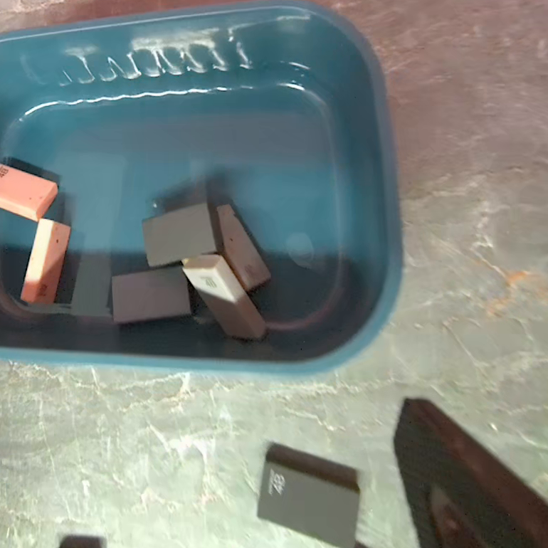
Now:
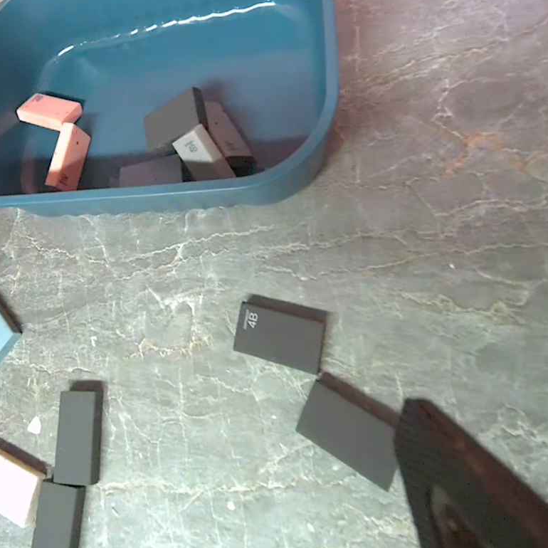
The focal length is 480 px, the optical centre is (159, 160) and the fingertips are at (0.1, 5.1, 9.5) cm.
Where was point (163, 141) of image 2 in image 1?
[169, 258]
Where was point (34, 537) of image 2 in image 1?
out of view
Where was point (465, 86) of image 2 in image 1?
[507, 213]
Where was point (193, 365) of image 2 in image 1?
[208, 524]
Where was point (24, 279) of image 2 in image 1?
out of view
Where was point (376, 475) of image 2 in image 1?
out of view
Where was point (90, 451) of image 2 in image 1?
out of view
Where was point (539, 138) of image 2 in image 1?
out of view
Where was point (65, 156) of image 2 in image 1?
[44, 262]
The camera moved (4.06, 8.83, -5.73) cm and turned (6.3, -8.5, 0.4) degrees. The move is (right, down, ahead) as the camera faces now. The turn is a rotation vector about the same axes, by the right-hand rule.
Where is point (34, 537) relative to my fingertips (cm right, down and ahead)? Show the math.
Same point in image 1: out of view, so can't triangulate
Estimated depth: about 26.5 cm
Right of the camera: about -6.9 cm
Down from the camera: about 19.5 cm
From the fingertips = (right, down, depth) - fingertips = (-6.9, 19.5, 26.5) - (0.1, 5.1, 9.5) = (-7.0, 14.4, 17.0) cm
Would closing now pinch that exact spot? no
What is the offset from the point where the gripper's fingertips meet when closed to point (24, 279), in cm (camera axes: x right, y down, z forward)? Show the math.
Same point in image 1: out of view, so can't triangulate
Estimated depth: about 34.0 cm
Right of the camera: about -9.6 cm
Down from the camera: about 7.9 cm
From the fingertips = (right, down, depth) - fingertips = (-9.6, 7.9, 34.0) - (0.1, 5.1, 9.5) = (-9.7, 2.8, 24.5) cm
Would closing now pinch that exact spot? no
